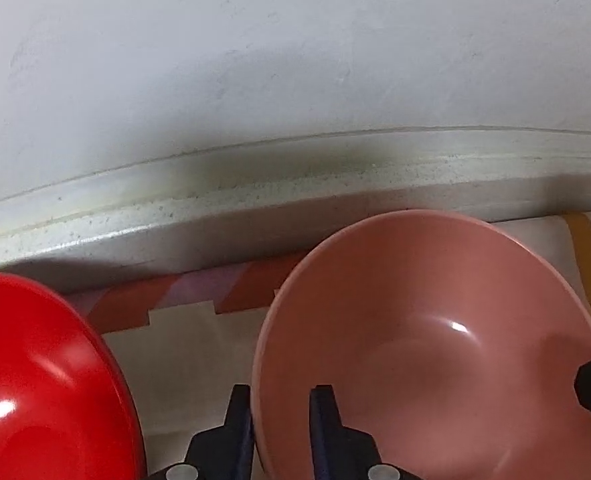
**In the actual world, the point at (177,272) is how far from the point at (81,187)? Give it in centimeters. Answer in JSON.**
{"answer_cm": 5.4}

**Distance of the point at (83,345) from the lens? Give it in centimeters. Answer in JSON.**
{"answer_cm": 10.3}

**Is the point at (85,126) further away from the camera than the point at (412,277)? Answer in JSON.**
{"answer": false}

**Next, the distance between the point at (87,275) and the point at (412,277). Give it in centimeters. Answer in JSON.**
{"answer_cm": 13.0}

